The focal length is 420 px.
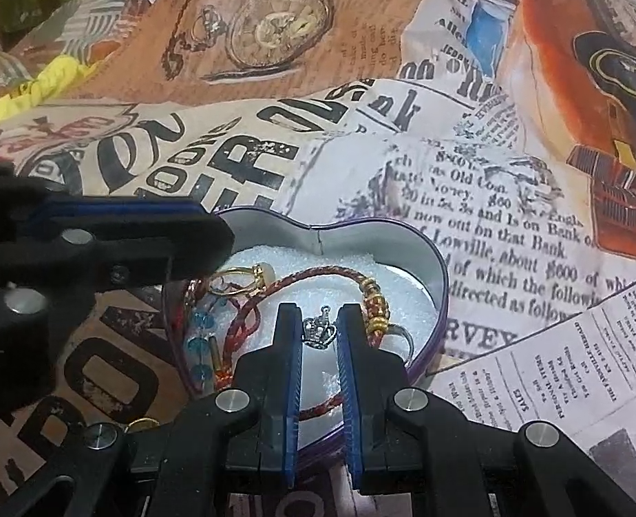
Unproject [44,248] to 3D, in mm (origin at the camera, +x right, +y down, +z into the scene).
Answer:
(-57, -1, 75)

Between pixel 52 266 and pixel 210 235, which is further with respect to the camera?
pixel 210 235

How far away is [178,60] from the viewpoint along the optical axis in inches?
17.11

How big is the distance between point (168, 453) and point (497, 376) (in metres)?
0.12

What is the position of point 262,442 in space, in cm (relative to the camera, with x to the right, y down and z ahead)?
(-1.0, 3.5, 7.4)

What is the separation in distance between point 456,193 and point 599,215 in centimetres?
8.1

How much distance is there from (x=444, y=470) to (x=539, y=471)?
0.057ft

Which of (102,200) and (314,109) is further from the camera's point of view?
(314,109)

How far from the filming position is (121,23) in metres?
0.78

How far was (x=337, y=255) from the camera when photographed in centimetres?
16.1

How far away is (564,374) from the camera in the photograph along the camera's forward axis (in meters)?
0.14

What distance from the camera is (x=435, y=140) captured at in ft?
0.73

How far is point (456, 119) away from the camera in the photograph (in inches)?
11.58

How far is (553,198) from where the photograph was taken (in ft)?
0.64

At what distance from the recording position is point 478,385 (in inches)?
5.82

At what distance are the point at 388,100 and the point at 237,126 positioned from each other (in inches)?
4.91

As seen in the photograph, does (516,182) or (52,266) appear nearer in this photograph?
(52,266)

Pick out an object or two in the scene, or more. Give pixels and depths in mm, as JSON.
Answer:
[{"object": "heart-shaped tin", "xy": [432, 272], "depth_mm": 144}]
